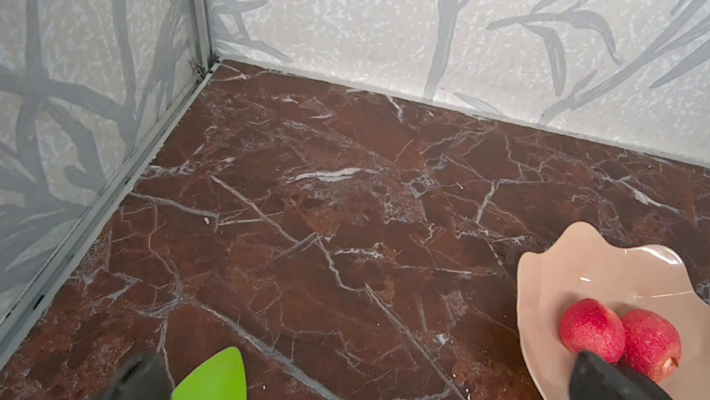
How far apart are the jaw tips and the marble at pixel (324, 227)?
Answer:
Looks like 38.8 centimeters.
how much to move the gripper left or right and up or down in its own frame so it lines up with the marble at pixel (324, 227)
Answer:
Move 4.7 centimeters to the left and 20.8 centimeters down.
